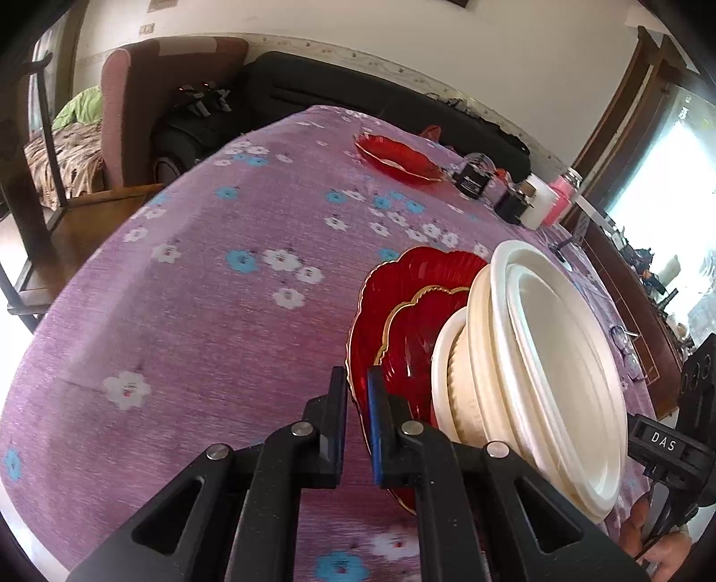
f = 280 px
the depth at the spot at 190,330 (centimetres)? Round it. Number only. 13
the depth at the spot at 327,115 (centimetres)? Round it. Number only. 51
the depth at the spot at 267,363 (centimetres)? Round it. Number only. 14
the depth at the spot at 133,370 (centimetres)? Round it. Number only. 10
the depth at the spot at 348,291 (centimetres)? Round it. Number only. 20
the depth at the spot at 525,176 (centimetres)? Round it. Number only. 136
